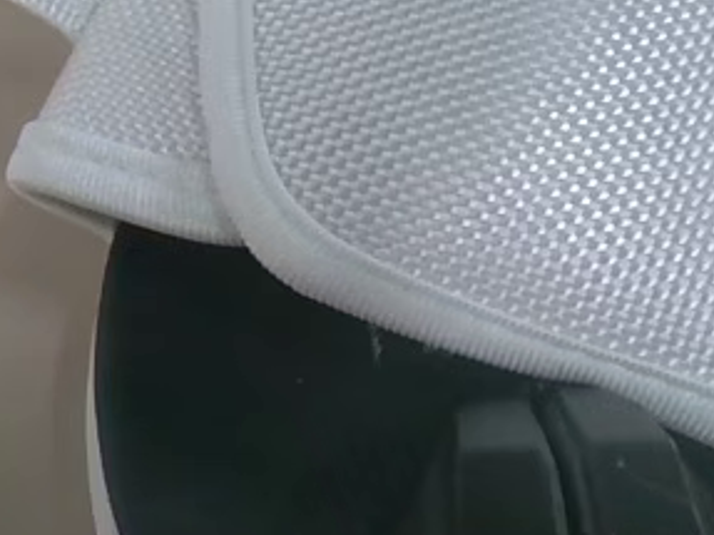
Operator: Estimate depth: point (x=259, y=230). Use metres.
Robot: 0.095
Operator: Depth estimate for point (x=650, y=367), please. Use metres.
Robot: 0.089
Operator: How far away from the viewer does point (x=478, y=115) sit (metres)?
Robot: 0.097
